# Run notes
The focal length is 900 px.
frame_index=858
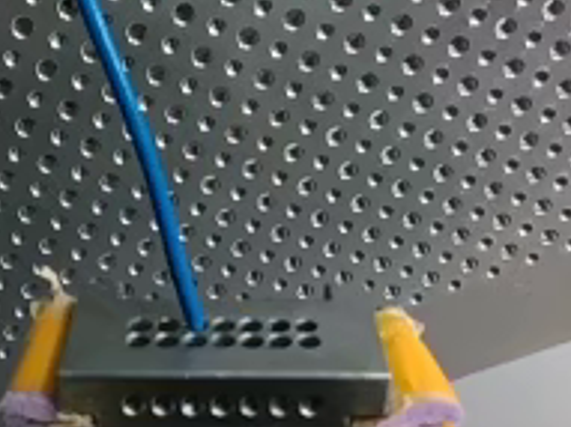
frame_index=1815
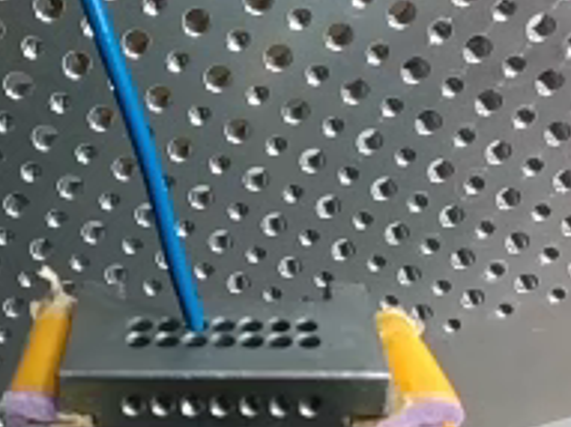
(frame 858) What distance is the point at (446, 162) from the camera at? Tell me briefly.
The depth is 0.417 m.
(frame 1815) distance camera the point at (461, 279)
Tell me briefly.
The depth is 0.341 m.
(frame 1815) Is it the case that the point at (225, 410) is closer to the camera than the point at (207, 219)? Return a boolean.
true
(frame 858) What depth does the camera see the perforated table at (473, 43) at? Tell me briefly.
That's 0.384 m.
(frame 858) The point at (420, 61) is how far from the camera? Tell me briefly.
Roughly 0.388 m from the viewpoint.
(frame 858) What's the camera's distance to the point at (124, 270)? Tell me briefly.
0.422 m from the camera.
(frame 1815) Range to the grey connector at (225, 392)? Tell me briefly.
It's about 0.111 m away.
